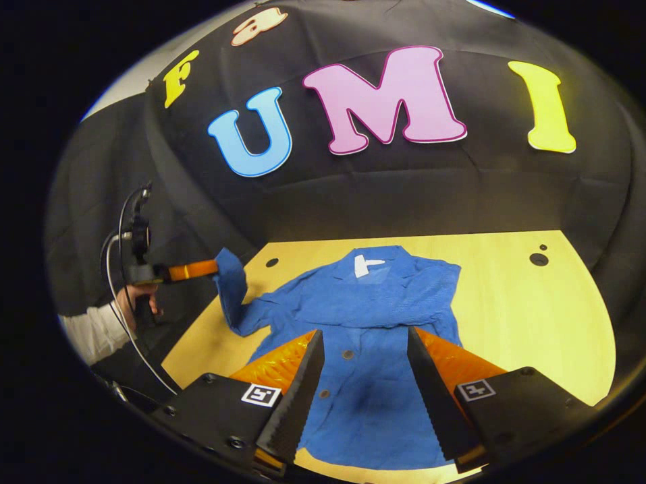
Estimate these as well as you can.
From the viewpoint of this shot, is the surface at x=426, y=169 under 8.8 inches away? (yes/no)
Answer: No
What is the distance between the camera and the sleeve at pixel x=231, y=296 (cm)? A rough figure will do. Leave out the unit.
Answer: 51
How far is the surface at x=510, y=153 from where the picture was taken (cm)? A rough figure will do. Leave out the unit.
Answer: 33
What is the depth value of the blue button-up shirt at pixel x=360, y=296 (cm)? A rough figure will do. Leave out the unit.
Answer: 51
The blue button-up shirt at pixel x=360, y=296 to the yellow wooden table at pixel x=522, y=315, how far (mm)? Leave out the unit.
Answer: 385
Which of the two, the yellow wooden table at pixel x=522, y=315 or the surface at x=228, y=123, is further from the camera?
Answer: surface at x=228, y=123
